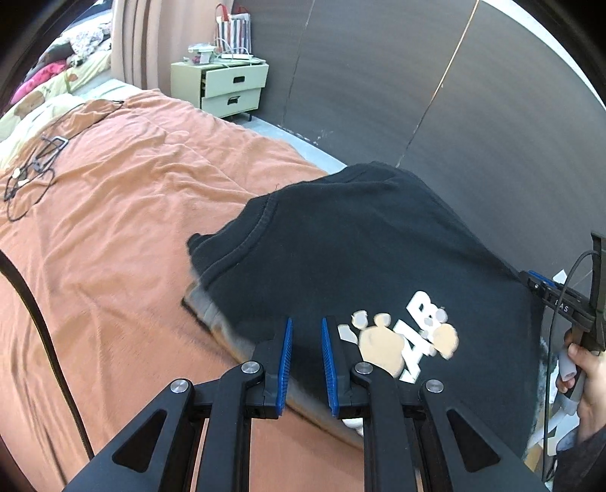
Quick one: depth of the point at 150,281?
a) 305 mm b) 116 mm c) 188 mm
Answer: c) 188 mm
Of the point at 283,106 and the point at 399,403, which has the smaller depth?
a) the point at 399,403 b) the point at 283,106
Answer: a) the point at 399,403
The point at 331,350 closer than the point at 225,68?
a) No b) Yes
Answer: b) Yes
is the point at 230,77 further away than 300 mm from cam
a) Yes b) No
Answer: a) Yes
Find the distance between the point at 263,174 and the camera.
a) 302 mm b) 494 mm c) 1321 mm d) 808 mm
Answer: a) 302 mm
